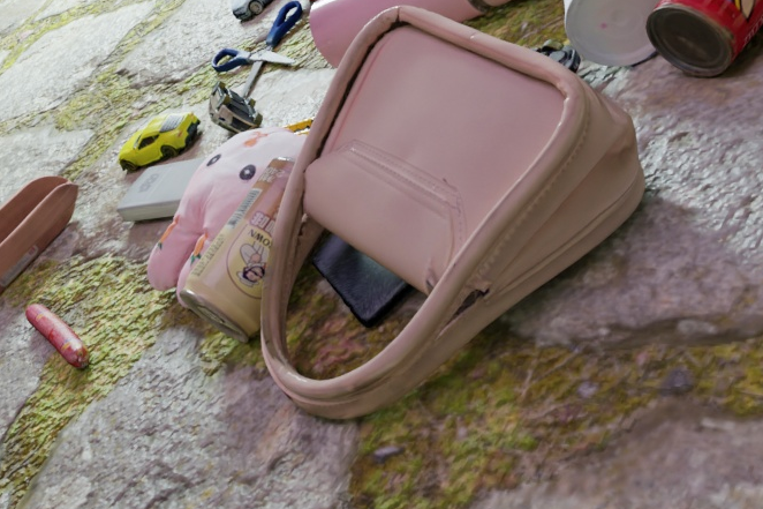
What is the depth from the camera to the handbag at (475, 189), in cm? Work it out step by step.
Edges: (504, 40), (335, 420)
True size across the view ≈ 23.6 cm
Size in the image = √((504 − 335)² + (420 − 40)²) = 416 px
Focal length ≈ 1060 px
Depth = focal length × true size / size in the image = 1060 × 23.6 / 416 = 60.1 cm
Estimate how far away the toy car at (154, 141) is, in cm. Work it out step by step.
Edges: (119, 154), (200, 123)
True size across the view ≈ 8.6 cm
Size in the image = √((200 − 119)² + (154 − 123)²) = 87 px
Depth = focal length × true size / size in the image = 1060 × 8.6 / 87 = 104.8 cm
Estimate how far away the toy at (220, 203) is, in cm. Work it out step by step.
Edges: (308, 120), (156, 289)
True size across the view ≈ 17.2 cm
Size in the image = √((308 − 156)² + (289 − 120)²) = 227 px
Depth = focal length × true size / size in the image = 1060 × 17.2 / 227 = 80.3 cm
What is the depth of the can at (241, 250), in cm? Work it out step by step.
Edges: (277, 157), (241, 341)
True size across the view ≈ 12.4 cm
Size in the image = √((277 − 241)² + (341 − 157)²) = 187 px
Depth = focal length × true size / size in the image = 1060 × 12.4 / 187 = 70.3 cm
